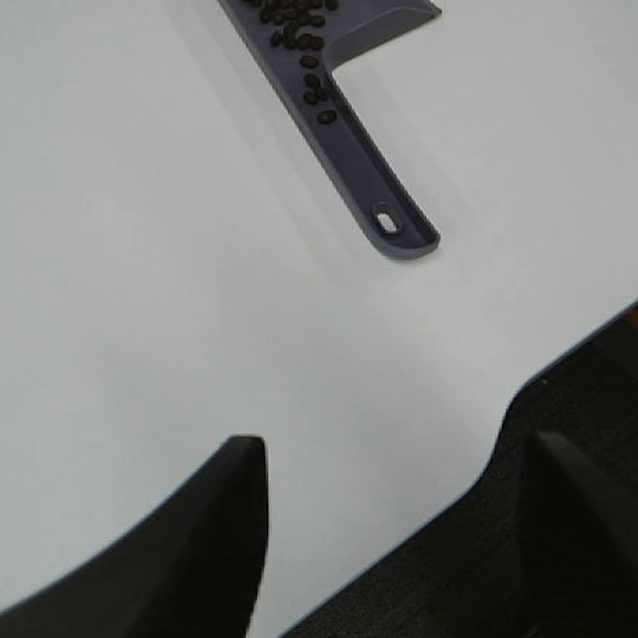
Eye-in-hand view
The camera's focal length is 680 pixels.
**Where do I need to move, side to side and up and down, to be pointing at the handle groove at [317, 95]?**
0.039 m left; 0.043 m up

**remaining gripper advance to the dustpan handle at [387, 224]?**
0.271 m

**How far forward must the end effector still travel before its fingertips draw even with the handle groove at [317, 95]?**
0.329 m

